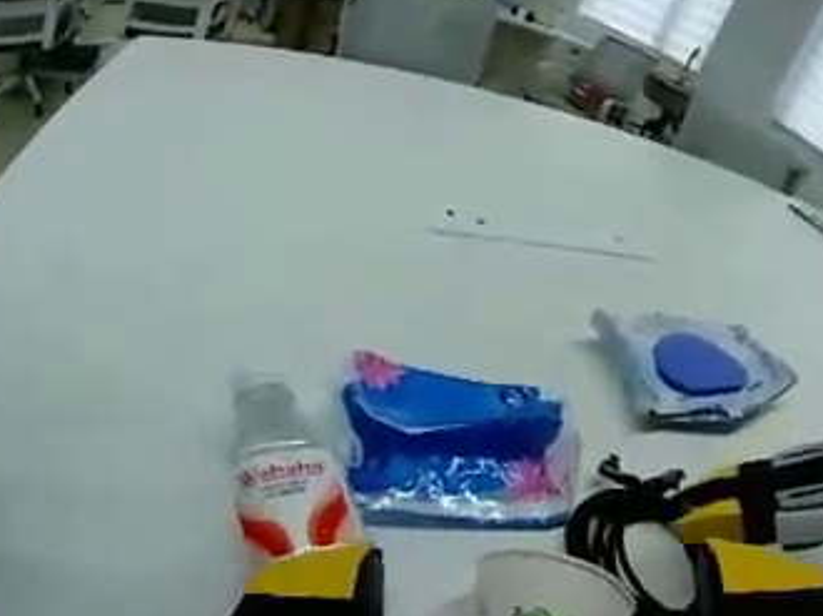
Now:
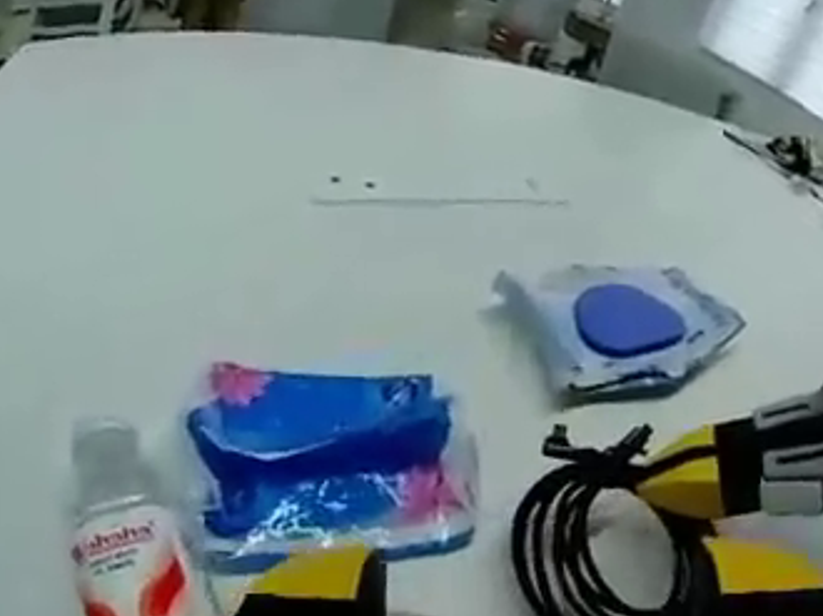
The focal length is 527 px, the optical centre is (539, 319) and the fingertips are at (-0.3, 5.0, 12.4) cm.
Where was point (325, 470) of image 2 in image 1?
[450, 449]
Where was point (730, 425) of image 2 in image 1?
[752, 465]
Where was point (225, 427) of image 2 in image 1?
[370, 402]
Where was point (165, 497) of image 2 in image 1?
[324, 447]
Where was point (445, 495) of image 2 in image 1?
[546, 484]
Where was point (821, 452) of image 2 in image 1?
out of view
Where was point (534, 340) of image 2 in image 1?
[622, 371]
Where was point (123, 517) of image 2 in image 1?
[295, 454]
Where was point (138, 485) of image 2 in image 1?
[301, 433]
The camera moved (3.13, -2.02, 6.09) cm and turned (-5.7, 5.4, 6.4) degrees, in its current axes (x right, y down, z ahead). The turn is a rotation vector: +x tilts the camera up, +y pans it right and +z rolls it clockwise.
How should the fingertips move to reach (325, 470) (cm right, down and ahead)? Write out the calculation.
Same point in image 1: (450, 449)
Lens distortion: too large to triangulate
Depth ~ 22.3 cm
Right of the camera ~ -9.9 cm
Down from the camera ~ 7.0 cm
From the fingertips = (right, down, depth) - fingertips = (-9.9, 7.0, 22.3) - (-0.3, 5.0, 12.4) = (-9.6, 2.0, 9.9) cm
Would the fingertips close on that exact spot? no
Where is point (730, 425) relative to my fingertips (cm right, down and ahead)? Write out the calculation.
Same point in image 1: (752, 465)
Lens distortion: too large to triangulate
Depth ~ 27.0 cm
Right of the camera ~ 10.5 cm
Down from the camera ~ 5.8 cm
From the fingertips = (right, down, depth) - fingertips = (10.5, 5.8, 27.0) - (-0.3, 5.0, 12.4) = (10.8, 0.8, 14.6) cm
Would the fingertips close on that exact spot? no
